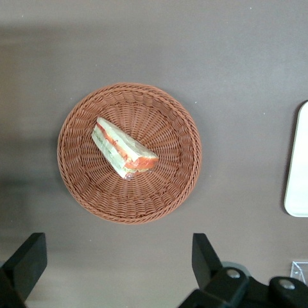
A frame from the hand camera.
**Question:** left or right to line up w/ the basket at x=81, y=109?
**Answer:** left

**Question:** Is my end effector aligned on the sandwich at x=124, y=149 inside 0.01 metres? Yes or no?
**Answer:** no

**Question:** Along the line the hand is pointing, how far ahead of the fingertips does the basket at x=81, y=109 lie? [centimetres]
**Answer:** 34.6

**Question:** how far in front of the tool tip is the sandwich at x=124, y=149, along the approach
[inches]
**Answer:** 11.4

